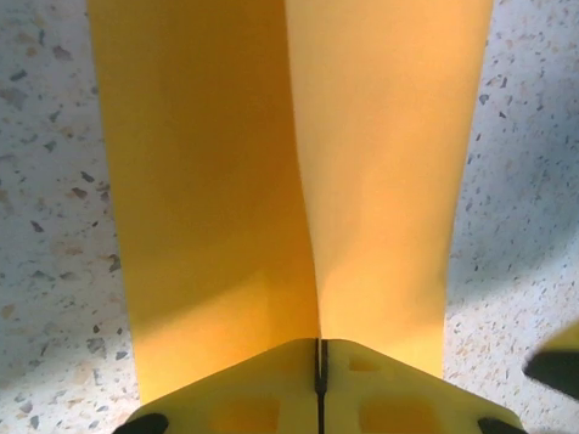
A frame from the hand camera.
the depth at the spot at pixel 355,196 (millimetres)? Tell me briefly.

The spot at pixel 355,196 sits about 122 millimetres away.

How far is the spot at pixel 358,333 from where the picture was taken (millimetres)? Tell me briefly.

It's roughly 141 millimetres from the lens.

Say the depth of the spot at pixel 291,162. In millimetres, please. Tell me briefly.

Roughly 108 millimetres.

